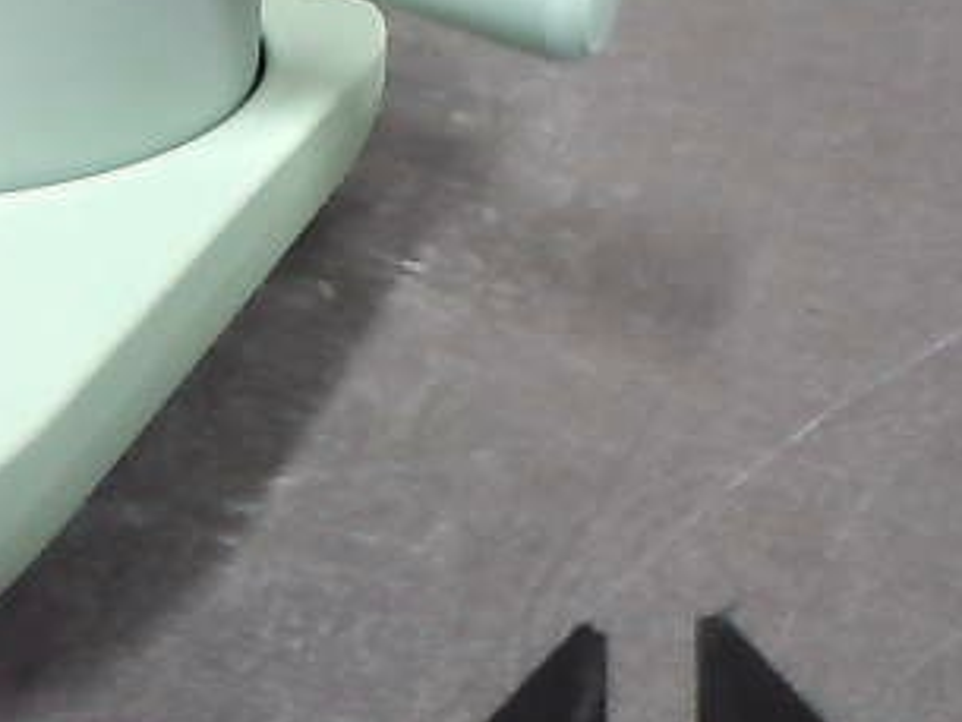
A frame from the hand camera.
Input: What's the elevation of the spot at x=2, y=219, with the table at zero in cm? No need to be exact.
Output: 6
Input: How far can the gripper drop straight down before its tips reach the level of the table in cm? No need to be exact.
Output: 12
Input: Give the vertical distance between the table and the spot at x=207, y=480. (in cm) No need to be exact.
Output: 0
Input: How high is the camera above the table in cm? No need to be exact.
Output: 21
